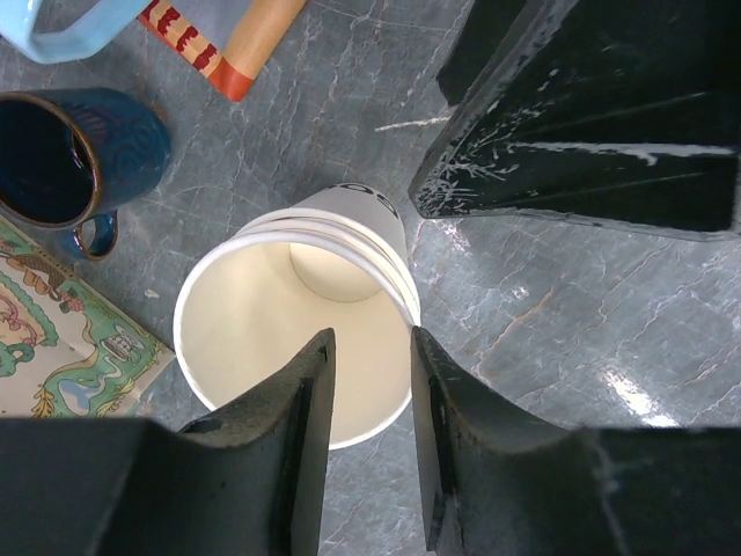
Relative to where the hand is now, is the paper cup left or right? Left.
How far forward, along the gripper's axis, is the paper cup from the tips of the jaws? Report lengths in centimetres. 8.6cm.
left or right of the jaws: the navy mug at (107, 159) Left.
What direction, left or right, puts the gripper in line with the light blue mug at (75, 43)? Left.
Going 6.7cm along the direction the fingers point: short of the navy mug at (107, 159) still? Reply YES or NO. YES.
